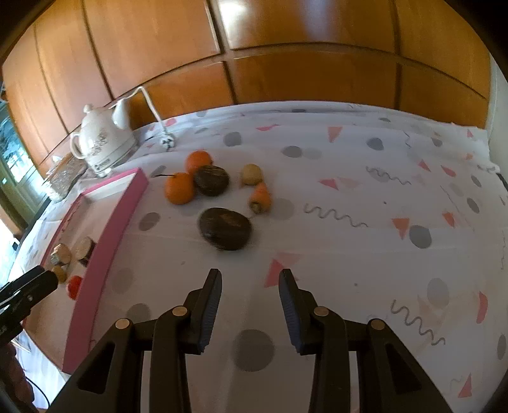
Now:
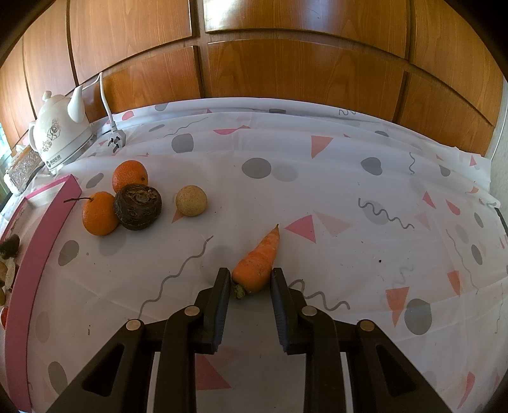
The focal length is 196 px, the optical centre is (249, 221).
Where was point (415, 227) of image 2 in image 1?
[411, 184]
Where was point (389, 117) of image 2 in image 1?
[390, 105]
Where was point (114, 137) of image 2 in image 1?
[165, 139]
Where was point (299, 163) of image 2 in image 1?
[322, 147]
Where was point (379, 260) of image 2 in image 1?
[385, 202]
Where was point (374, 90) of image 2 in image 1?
[374, 84]
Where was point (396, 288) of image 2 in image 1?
[399, 218]
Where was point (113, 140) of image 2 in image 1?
[165, 142]
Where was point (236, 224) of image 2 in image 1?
[285, 186]
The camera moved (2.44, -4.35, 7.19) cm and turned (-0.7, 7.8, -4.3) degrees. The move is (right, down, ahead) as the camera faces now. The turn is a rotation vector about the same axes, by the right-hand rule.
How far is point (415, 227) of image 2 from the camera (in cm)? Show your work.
In image 1: (411, 184)
Lens distortion: too large to triangulate
Depth ≈ 14.2 cm
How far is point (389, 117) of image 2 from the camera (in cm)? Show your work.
In image 1: (390, 105)
Lens distortion: too large to triangulate
Depth ≈ 26.8 cm
